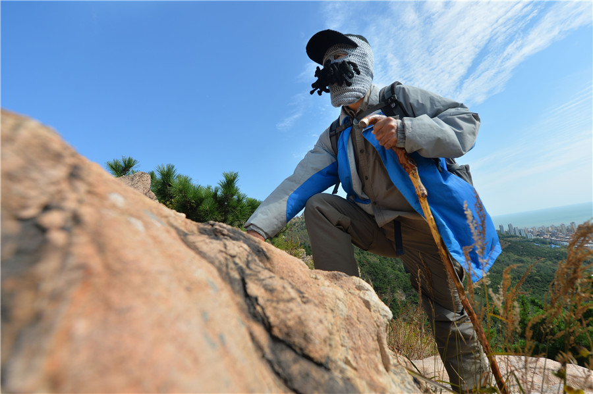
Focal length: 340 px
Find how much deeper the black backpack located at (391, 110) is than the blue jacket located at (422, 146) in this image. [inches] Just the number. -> 7.1
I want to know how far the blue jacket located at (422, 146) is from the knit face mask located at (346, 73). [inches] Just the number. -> 17.2
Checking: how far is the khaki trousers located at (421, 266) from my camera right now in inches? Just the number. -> 46.3
